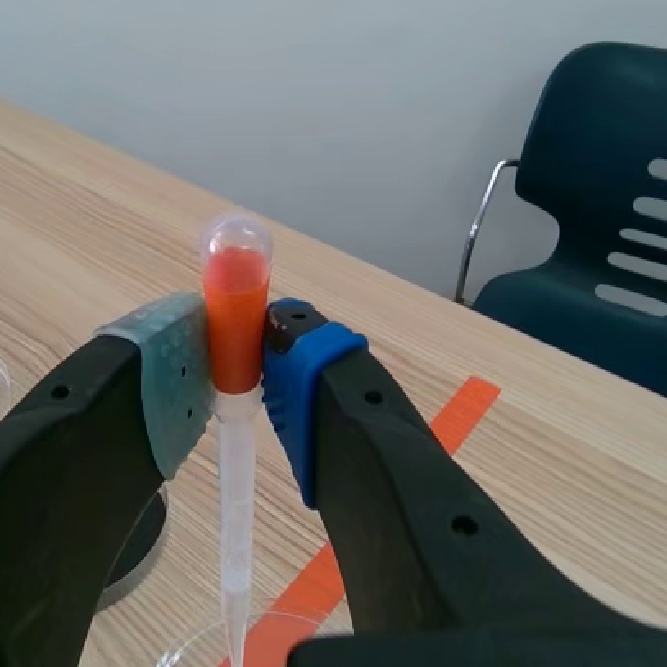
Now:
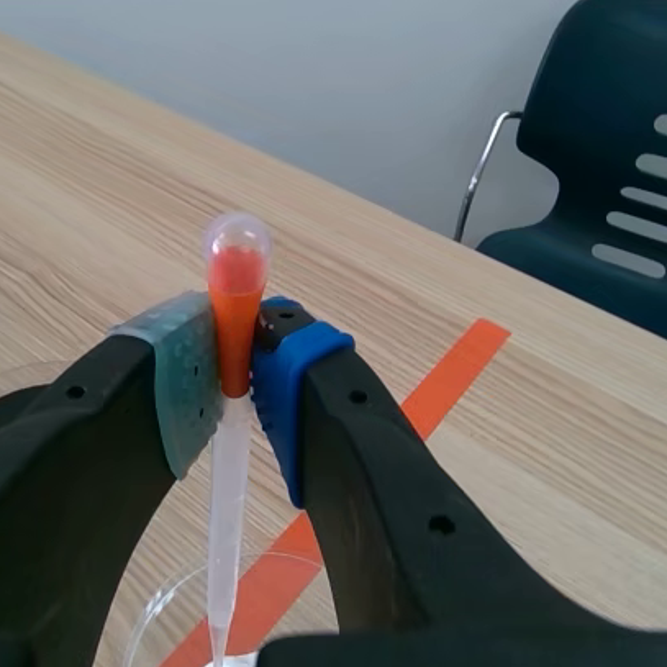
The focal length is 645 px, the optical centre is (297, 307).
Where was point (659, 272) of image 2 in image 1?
[663, 311]
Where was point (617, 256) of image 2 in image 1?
[619, 296]
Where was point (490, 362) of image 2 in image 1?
[482, 420]
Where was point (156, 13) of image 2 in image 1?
[165, 77]
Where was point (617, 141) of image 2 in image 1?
[612, 185]
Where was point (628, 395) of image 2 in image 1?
[615, 449]
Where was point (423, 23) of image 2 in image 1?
[420, 79]
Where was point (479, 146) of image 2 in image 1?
[478, 193]
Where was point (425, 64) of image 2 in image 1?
[423, 117]
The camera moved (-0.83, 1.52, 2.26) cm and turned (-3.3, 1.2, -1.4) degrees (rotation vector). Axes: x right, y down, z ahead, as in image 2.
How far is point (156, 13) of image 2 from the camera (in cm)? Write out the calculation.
In image 1: (165, 77)
Lens distortion: small
Corrected for the turn = (165, 77) rotated by (3.3, -1.2, 1.4) degrees = (154, 30)
Shift in y = 30 - 13 = 17 px
Pixels from centre = 30 - 307 = -277 px
Depth = (focal length · move down - pixels from centre · move ahead) / shift = (645 · 1.52 - (-277) · 2.26) / 17 = (980.4 - (-626.02)) / 17 = 1606.42 / 17 = 94.5 cm
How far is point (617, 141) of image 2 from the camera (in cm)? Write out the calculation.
In image 1: (612, 185)
Lens distortion: small
Corrected for the turn = (612, 185) rotated by (3.3, -1.2, 1.4) degrees = (603, 155)
Shift in x = 603 - 617 = -14 px
Pixels from centre = 603 - 297 = 306 px
Depth = (focal length · move right - pixels from centre · move ahead) / shift = (645 · (-0.83) - 306 · 2.26) / (-14) = (-535.35 - 691.56) / (-14) = -1226.91 / (-14) = 87.6 cm
